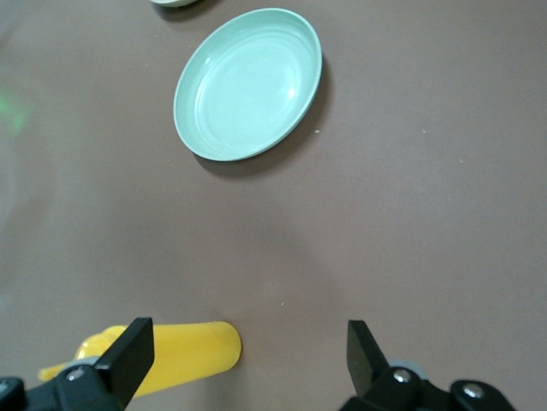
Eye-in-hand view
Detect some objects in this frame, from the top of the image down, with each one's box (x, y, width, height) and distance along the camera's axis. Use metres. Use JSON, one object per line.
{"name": "mint green oval plate", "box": [174, 9, 148, 152], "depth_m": 0.407}
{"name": "yellow plastic bottle", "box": [38, 322, 204, 74], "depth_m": 0.255}

